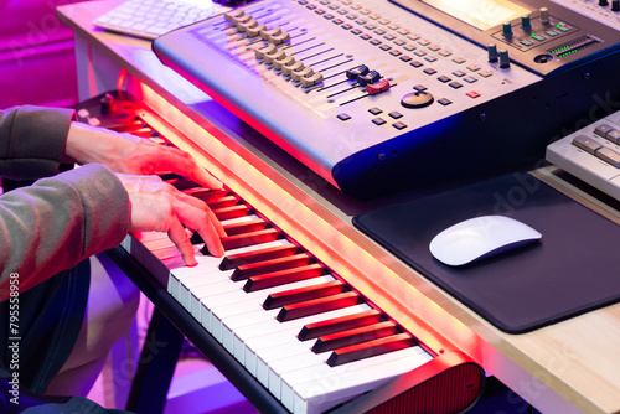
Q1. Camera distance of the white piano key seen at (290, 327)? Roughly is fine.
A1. 1.2 m

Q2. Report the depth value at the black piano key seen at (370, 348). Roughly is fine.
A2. 1.2 m

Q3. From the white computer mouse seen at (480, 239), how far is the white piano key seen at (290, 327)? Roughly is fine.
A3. 0.2 m

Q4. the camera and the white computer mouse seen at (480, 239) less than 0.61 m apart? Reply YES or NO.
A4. NO

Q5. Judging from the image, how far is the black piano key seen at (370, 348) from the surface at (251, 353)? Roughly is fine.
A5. 0.1 m

